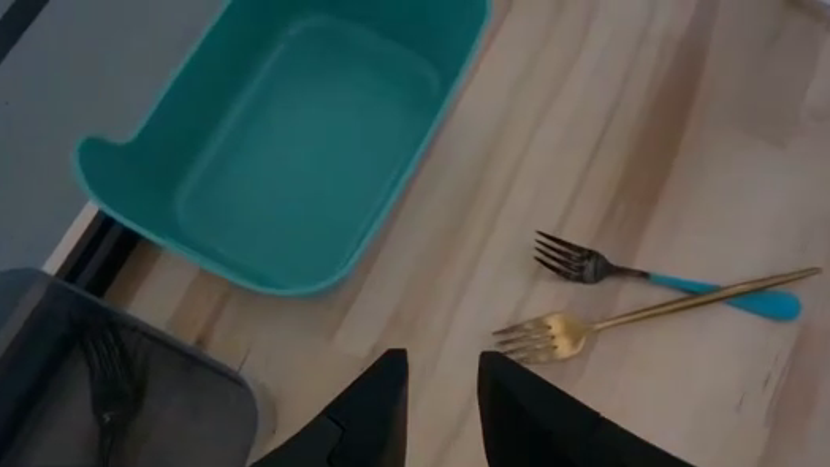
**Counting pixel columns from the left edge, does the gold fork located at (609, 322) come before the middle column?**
no

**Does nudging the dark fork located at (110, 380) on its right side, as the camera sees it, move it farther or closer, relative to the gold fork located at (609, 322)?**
farther

